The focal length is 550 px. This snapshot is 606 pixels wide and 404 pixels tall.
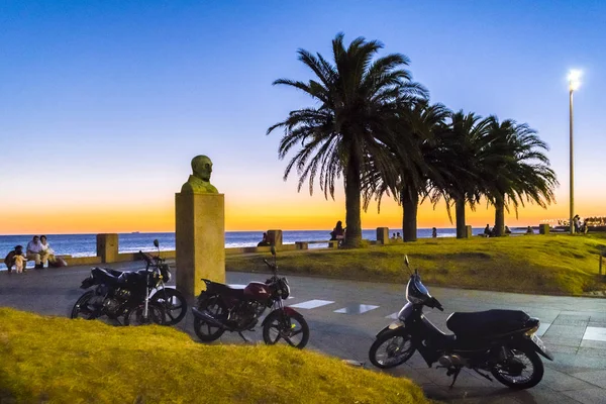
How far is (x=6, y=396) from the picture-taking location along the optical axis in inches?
148

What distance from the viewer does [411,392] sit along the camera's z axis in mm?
4867

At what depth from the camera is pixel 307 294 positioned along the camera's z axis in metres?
12.5

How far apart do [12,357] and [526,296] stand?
11456mm

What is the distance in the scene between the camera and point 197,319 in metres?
7.47

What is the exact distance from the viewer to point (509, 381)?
5703 mm

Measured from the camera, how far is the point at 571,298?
12445 millimetres

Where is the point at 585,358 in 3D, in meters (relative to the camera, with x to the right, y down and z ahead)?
(3.57, 1.97, 6.95)

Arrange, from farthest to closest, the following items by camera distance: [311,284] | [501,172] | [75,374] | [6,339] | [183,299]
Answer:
[501,172] > [311,284] > [183,299] > [6,339] > [75,374]

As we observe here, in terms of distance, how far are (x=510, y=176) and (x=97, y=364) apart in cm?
3363

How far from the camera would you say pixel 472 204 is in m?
34.1

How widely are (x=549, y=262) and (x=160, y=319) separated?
48.1 ft

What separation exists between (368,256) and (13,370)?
15842 millimetres

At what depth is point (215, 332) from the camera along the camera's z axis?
7.42 metres

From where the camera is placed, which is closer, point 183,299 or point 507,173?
point 183,299

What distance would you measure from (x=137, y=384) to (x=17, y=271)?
16548mm

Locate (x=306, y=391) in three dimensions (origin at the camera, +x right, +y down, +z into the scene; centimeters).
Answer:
(3, 144, 418)

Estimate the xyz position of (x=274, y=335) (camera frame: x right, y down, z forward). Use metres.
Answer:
(-0.37, 1.71, 7.02)

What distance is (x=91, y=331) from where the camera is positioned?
5.64m

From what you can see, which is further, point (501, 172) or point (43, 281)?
point (501, 172)

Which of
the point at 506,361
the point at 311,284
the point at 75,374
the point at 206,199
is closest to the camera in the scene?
the point at 75,374

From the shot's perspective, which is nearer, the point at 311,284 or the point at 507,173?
the point at 311,284

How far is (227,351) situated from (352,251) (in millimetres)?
16248
